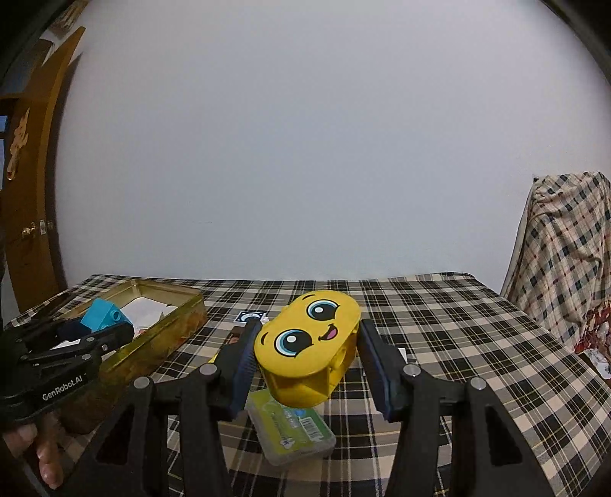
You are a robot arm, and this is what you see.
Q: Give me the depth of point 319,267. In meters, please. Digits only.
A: 0.523
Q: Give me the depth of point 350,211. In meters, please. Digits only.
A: 0.489
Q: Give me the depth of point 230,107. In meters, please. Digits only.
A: 0.429
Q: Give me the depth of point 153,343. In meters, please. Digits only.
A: 0.221
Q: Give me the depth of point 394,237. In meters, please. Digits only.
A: 0.500
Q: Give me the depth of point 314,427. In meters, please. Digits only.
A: 0.139
